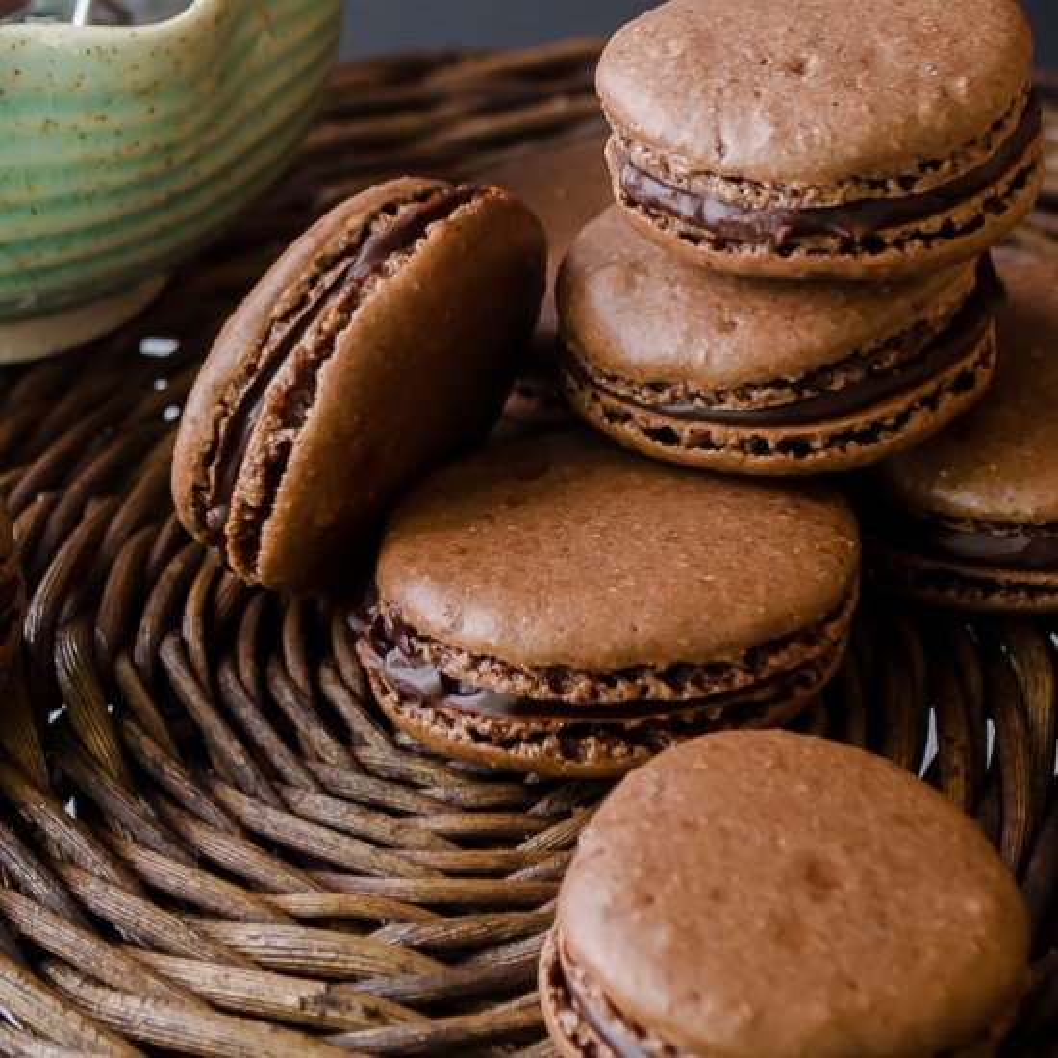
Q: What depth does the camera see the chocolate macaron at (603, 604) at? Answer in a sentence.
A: The chocolate macaron at (603, 604) sits about 250 mm away.
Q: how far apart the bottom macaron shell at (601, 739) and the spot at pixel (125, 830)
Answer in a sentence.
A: I'd say 47 mm.
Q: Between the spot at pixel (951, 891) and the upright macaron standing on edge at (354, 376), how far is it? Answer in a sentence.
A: I'd say 76 mm.
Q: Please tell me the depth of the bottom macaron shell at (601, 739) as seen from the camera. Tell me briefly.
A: 251 mm from the camera.
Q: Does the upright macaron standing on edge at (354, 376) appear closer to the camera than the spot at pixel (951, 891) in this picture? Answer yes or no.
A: No.
